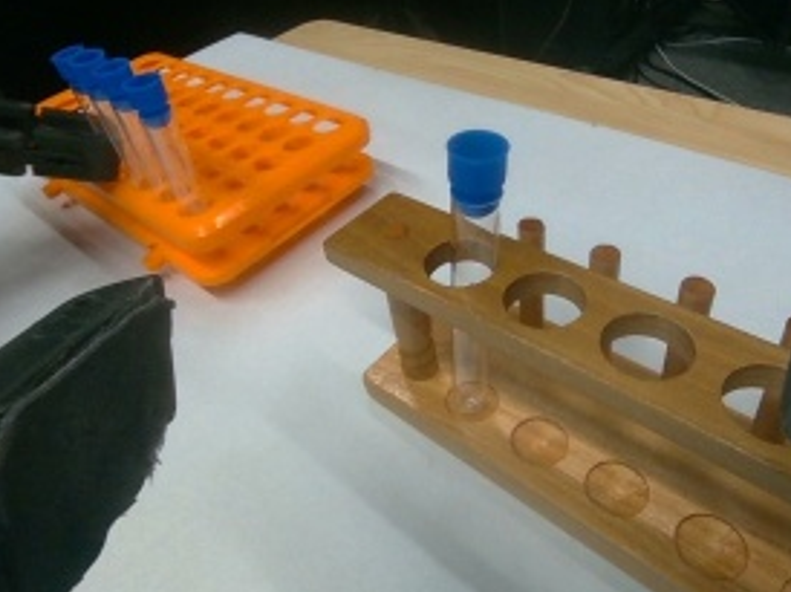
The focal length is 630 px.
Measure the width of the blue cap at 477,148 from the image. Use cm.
1.4 centimetres.
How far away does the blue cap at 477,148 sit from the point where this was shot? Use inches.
6.5 inches.
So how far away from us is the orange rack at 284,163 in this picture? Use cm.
32.8 centimetres.
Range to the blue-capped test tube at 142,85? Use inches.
10.4 inches.
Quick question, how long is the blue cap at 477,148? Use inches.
0.9 inches.
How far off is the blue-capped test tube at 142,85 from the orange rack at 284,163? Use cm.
8.3 centimetres.
